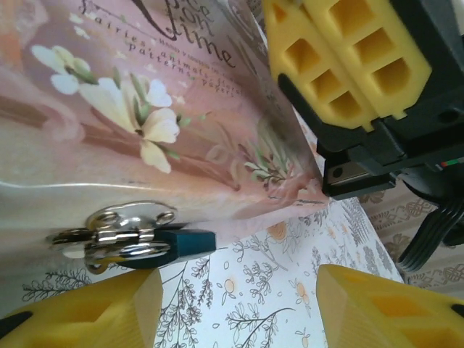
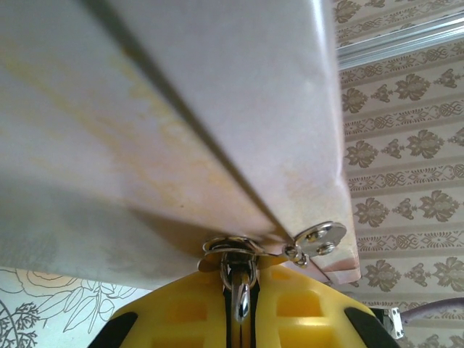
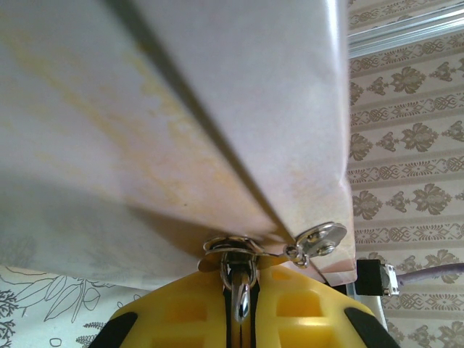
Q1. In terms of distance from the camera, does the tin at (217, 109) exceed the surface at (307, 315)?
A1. Nope.

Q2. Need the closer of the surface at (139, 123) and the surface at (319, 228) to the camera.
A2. The surface at (139, 123).

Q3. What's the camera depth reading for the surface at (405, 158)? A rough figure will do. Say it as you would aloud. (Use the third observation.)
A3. Sixty-four centimetres.

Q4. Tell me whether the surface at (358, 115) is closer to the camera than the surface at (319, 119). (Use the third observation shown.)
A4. Nope.

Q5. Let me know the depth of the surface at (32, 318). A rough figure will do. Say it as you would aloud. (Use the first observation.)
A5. Six centimetres.

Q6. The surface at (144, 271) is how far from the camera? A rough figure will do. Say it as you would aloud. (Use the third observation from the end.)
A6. Eight centimetres.

